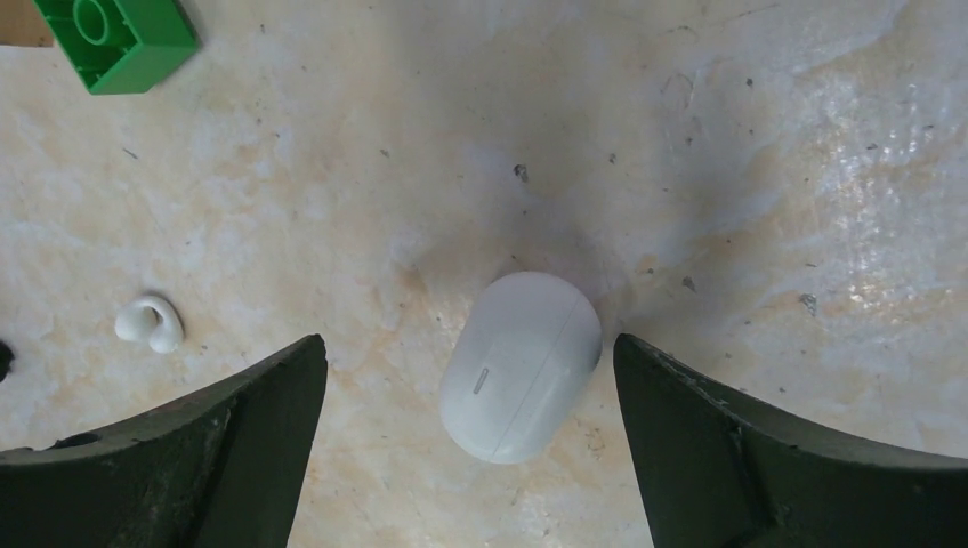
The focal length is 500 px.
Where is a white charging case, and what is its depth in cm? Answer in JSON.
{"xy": [522, 365], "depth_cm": 13.8}
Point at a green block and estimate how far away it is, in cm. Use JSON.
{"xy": [115, 39], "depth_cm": 14.7}
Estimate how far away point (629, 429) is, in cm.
13.5
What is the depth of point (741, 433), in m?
0.084
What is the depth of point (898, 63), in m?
0.107
